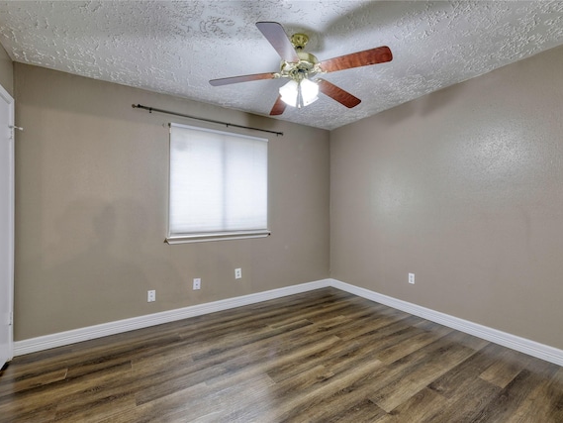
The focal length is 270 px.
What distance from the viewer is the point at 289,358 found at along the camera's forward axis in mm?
2253

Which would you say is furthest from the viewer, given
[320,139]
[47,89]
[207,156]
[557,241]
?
[320,139]

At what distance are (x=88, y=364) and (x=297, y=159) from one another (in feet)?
10.4

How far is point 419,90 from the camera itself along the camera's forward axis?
2.87m

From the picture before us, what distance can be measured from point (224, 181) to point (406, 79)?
2236mm

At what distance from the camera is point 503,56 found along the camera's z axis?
223 cm

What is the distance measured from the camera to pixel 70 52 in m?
2.25

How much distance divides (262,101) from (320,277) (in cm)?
263

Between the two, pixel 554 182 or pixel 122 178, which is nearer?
pixel 554 182

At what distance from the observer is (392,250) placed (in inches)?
133

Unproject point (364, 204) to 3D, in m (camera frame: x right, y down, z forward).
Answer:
(1.15, -0.10, 3.74)

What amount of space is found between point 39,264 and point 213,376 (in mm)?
1822

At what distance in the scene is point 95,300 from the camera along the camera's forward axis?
2.67m

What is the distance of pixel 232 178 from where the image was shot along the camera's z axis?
3.40m

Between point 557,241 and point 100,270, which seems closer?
point 557,241

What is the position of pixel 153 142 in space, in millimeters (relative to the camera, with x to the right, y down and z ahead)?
(-1347, -733, 2945)

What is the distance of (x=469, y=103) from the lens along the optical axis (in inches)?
103

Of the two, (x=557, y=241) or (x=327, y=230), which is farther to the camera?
(x=327, y=230)

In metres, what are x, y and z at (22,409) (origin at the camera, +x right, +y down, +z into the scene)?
(-1.57, 1.20, 1.72)

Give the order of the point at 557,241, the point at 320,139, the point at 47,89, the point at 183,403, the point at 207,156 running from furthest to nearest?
the point at 320,139
the point at 207,156
the point at 47,89
the point at 557,241
the point at 183,403

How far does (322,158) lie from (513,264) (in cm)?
268

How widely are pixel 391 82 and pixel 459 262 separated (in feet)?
6.33

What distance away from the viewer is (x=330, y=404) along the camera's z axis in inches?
67.5
